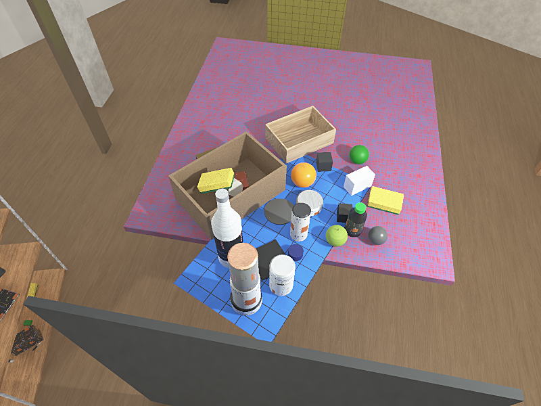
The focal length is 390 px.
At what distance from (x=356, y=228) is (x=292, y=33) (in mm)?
1993

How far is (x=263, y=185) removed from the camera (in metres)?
1.169

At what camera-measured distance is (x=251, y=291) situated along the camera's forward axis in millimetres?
920

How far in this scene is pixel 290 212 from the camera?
1225 mm

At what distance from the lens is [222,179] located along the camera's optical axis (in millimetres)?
1135

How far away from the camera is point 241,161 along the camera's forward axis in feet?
4.435

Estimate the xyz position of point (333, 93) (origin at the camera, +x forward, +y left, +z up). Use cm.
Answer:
(159.1, -25.8, 45.3)

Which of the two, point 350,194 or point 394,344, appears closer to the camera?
point 350,194

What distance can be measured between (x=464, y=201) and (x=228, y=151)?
1776 millimetres

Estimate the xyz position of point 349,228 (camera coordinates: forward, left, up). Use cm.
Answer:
(115.0, -23.7, -7.6)

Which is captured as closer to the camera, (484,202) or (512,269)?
(512,269)

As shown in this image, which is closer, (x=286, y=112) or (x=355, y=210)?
(x=355, y=210)

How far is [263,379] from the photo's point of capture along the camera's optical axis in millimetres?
970

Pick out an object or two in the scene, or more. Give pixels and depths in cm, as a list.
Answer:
- cube (324, 162): 129.8 cm
- bottle (226, 227): 95.3 cm
- ball (377, 235): 112.2 cm
- sponge (385, 200): 122.4 cm

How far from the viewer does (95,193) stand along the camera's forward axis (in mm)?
2429

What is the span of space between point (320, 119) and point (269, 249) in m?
0.556

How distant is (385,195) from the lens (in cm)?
123.5

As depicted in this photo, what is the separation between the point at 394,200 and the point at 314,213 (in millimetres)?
258
